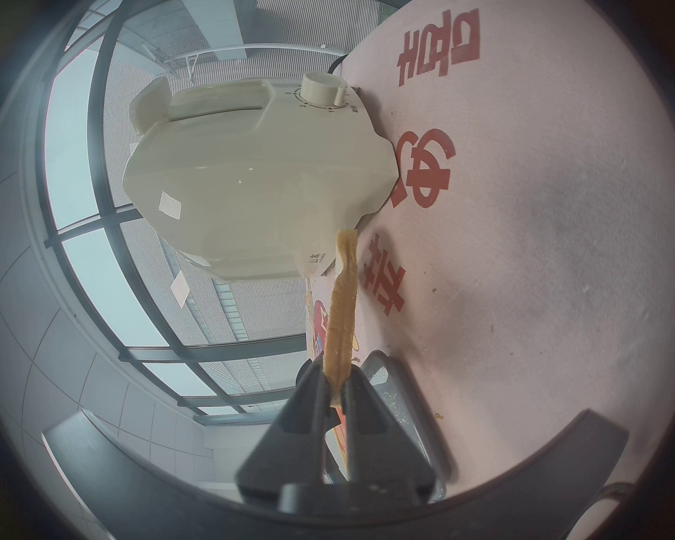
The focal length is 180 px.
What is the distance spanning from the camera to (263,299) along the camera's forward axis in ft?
4.82

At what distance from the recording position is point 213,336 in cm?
154.0

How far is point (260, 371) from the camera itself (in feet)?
6.78

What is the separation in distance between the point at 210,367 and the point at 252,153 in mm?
2534

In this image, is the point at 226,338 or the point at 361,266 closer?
the point at 361,266

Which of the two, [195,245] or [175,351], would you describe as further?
[175,351]

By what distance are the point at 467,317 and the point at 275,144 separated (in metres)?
0.11

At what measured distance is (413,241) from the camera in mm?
90

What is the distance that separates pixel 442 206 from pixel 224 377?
2.79m

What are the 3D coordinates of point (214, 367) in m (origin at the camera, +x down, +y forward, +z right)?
(1.165, 1.767, -1.450)

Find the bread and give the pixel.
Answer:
[342,303]

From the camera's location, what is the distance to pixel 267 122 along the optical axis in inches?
2.96

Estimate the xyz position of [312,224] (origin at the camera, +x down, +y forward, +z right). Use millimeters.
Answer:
(-31, 121, -16)

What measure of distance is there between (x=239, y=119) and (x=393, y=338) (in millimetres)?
166

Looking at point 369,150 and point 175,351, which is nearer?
point 369,150

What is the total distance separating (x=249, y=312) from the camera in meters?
1.50

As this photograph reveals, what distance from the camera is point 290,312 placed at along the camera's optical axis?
1.65 meters

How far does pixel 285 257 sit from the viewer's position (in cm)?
16.5

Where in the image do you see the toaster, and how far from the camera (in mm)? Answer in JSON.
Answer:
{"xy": [261, 176], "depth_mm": 78}
